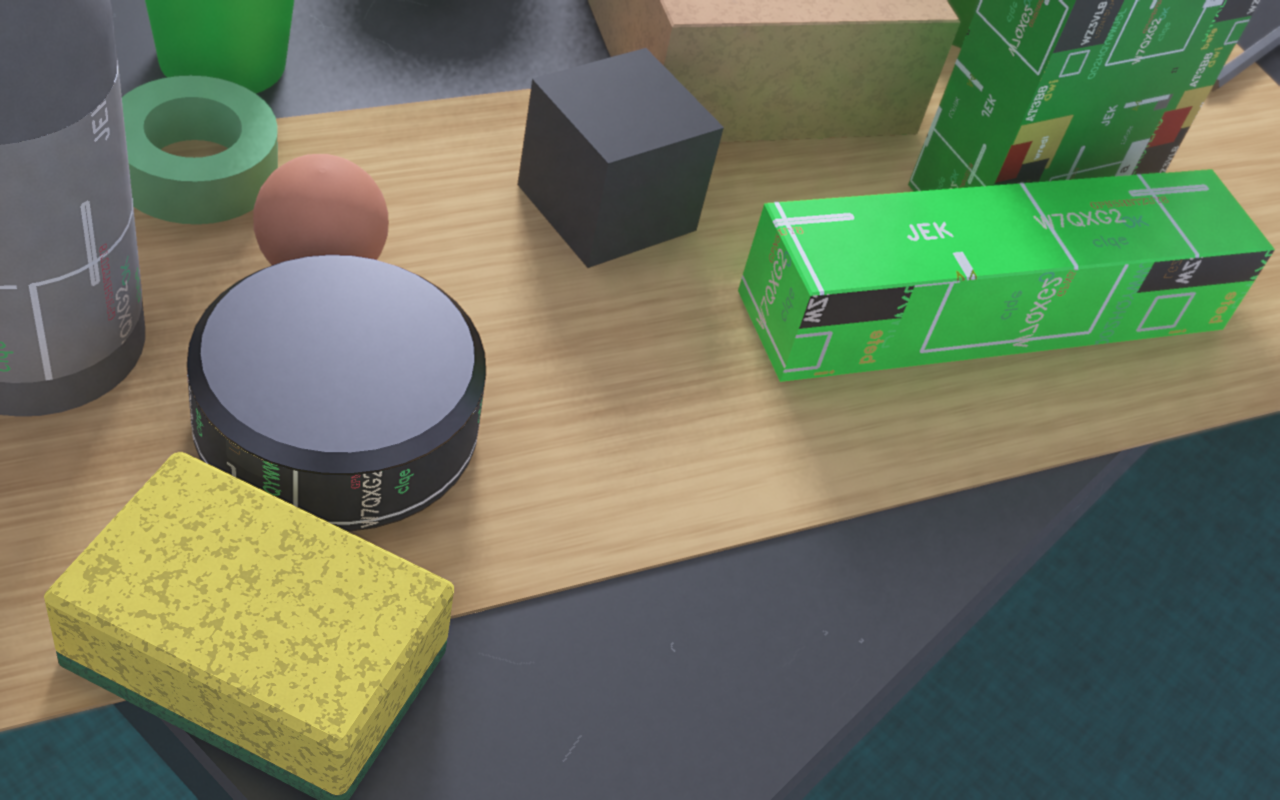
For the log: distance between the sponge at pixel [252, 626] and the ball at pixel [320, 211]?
5.8 inches

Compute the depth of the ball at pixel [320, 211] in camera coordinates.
18.4 inches

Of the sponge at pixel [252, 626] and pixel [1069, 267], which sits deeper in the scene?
pixel [1069, 267]

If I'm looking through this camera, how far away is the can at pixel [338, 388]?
16.8 inches

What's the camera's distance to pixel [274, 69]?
22.1 inches

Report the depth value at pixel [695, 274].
21.0 inches

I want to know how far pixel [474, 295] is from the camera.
20.0 inches

